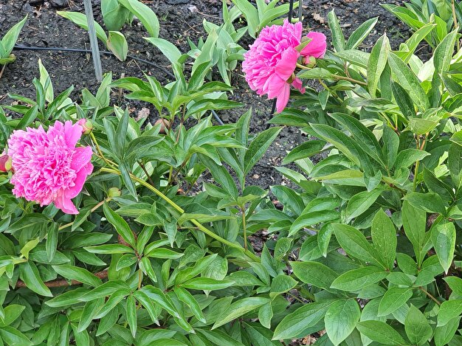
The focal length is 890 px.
What is the true 3D distance from the green stem at (173, 206) to point (417, 234)?
around 12.3 inches
how far away is point (46, 150) from the pointed leaflet at (377, 63)
around 15.6 inches
quick q: the pointed leaflet at (377, 63) under 70 inches from the cam?
yep
So how far away from us is the green stem at (173, 206) in this picture?
around 44.2 inches
So how far away from us is point (391, 205) in this picture?
around 43.0 inches
Please tell me the depth of point (417, 234) as seen from the camera.
around 40.8 inches
what is distance of point (46, 150) to the camera
around 39.3 inches
